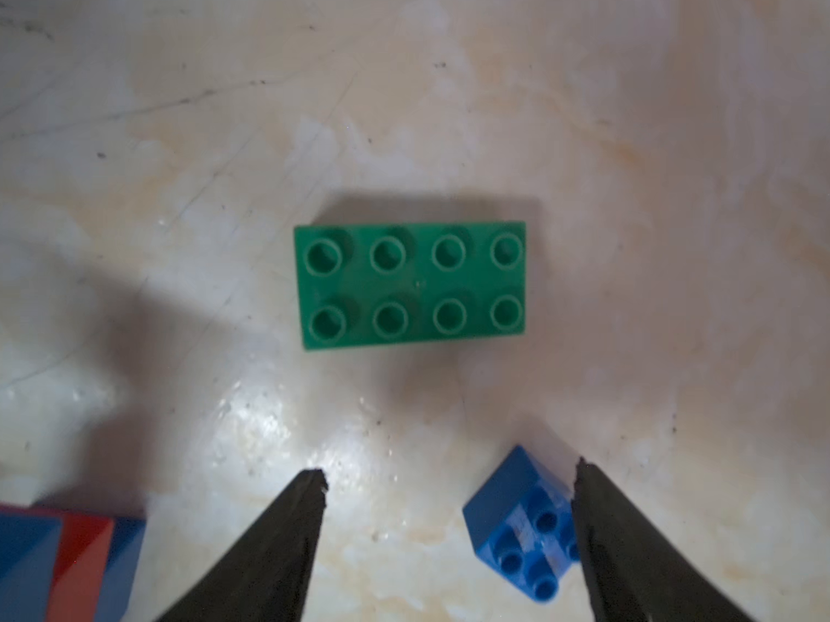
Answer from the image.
- Is the separation between the eight-stud brick at column 409, row 285 and the tool tip below 11 centimetres? Return a boolean.
- true
- Hey, is the small brick at column 526, row 526 within 7 centimetres of your fingertips right now? Return a boolean.
- true
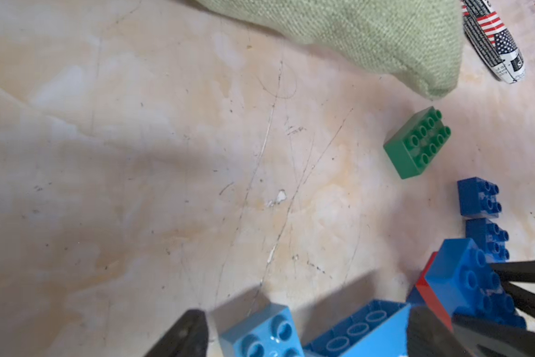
- Is the separation between the light blue long brick at column 357, row 348 and the tool tip below 3 centimetres? Return a boolean.
- false
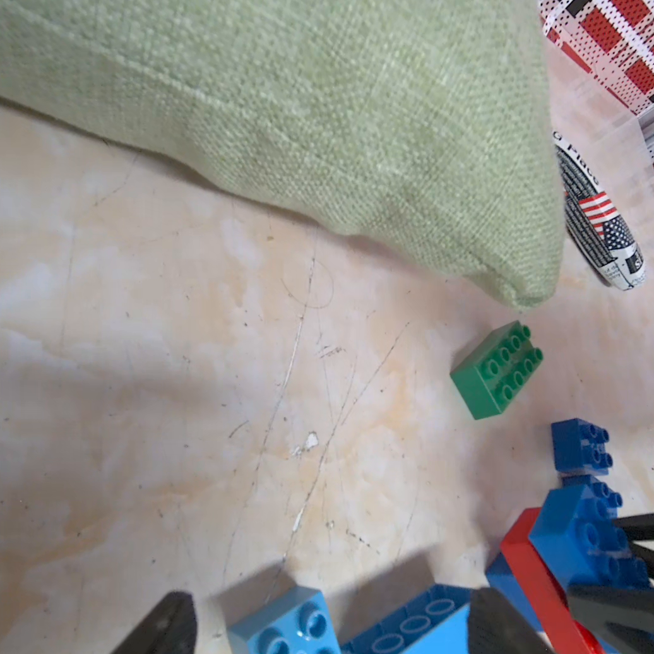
- Is the separation between the blue block at column 570, row 554 and the tool tip below 8 centimetres? Return a boolean.
- false
